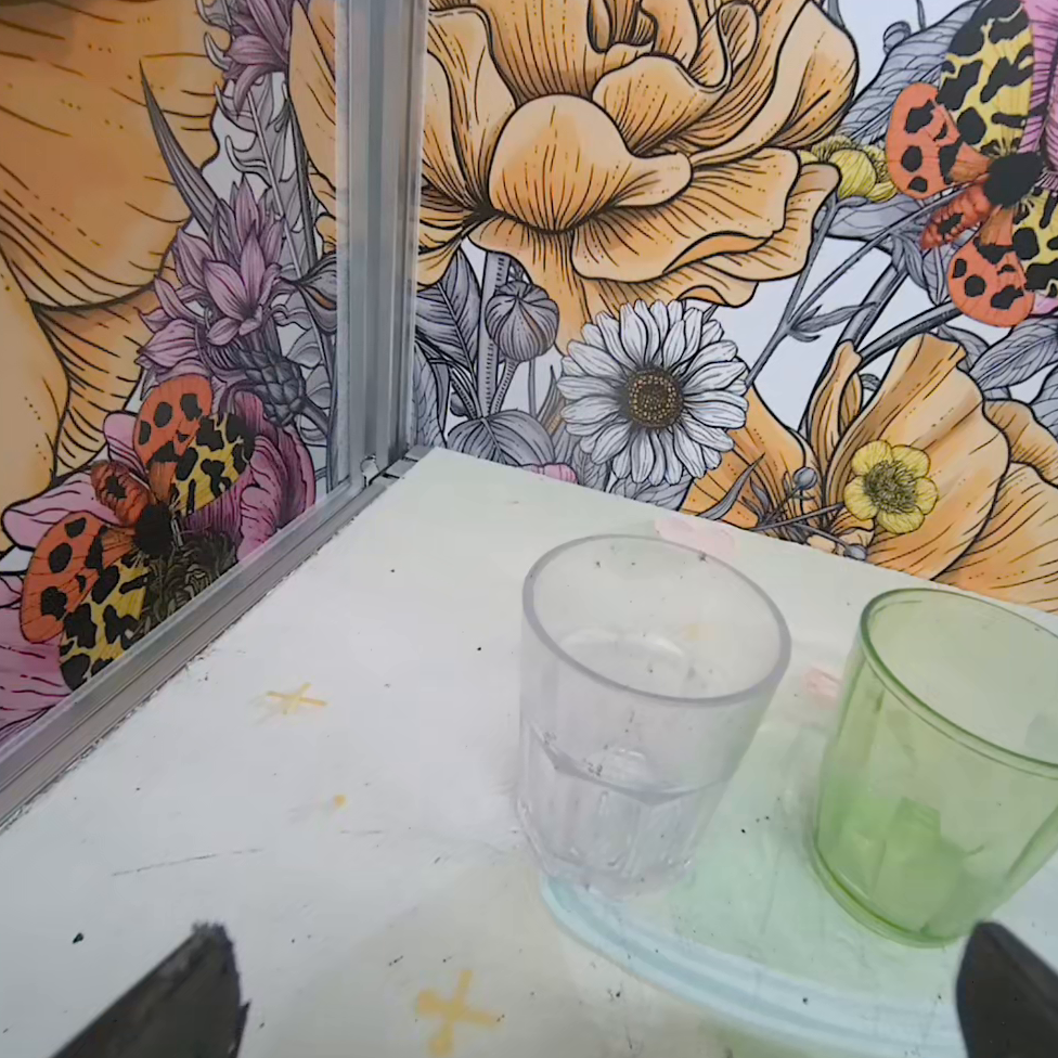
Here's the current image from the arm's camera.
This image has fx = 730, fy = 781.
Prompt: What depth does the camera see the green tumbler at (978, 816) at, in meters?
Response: 0.211

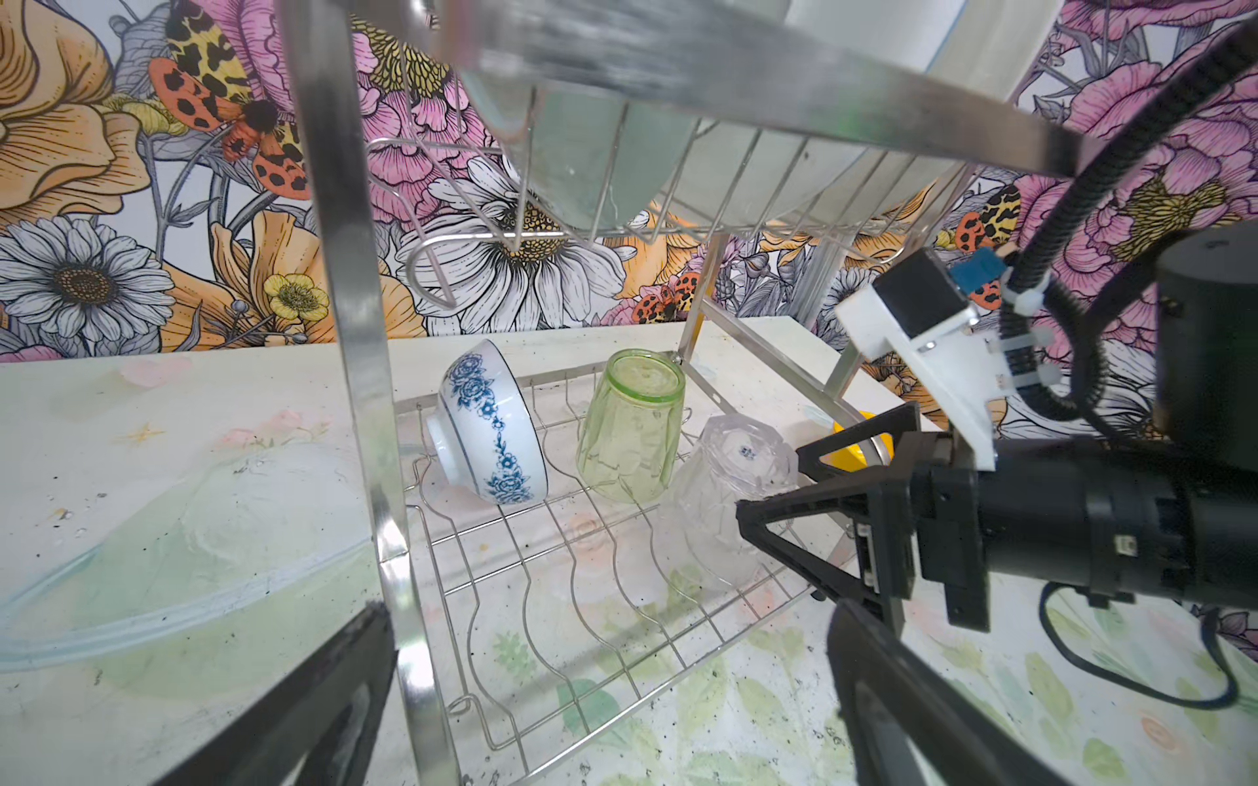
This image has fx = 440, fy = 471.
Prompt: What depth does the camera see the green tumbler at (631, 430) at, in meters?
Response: 0.319

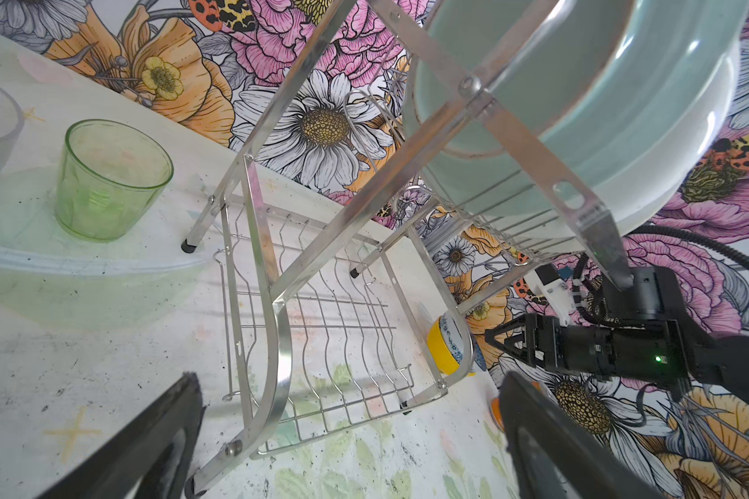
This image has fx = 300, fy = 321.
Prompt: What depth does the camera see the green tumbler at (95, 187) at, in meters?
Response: 0.256

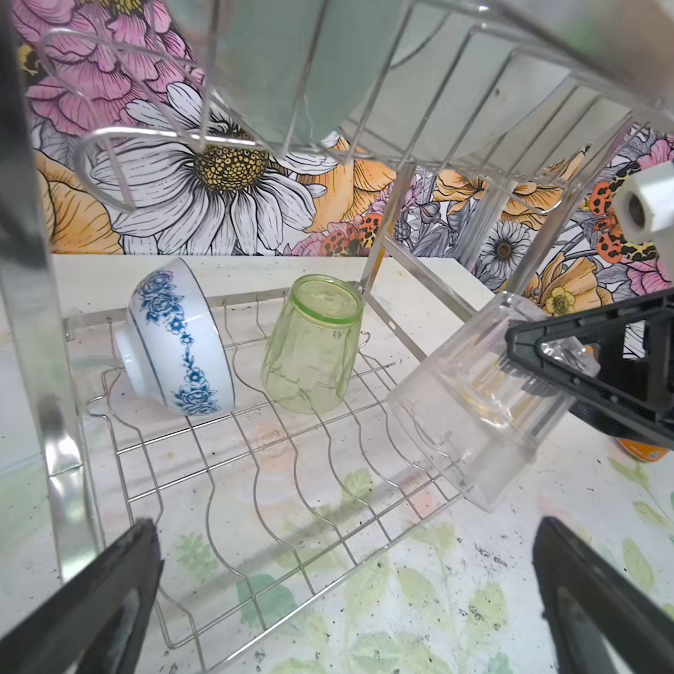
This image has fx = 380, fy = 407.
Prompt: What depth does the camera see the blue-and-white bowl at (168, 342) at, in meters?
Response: 0.244

